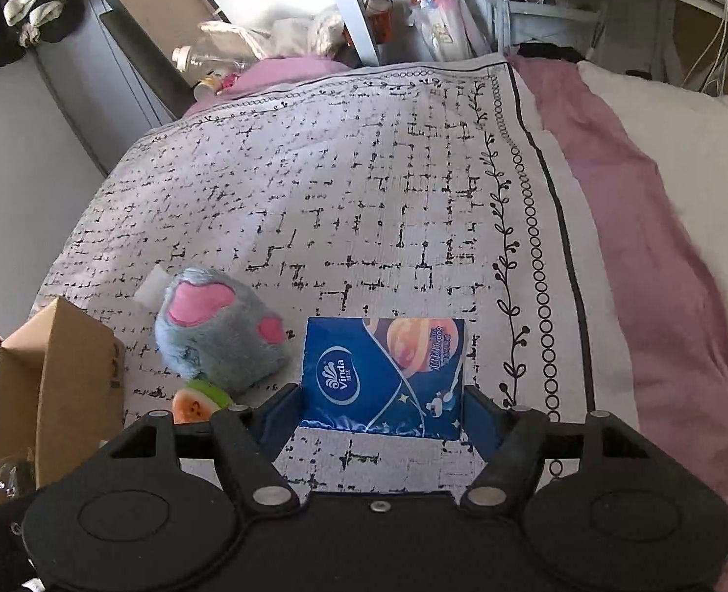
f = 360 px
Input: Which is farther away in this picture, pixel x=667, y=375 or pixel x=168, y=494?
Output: pixel x=667, y=375
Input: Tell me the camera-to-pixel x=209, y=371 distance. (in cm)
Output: 22.5
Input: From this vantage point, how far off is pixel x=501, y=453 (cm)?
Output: 6.9
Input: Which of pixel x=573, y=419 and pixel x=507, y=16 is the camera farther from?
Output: pixel x=507, y=16
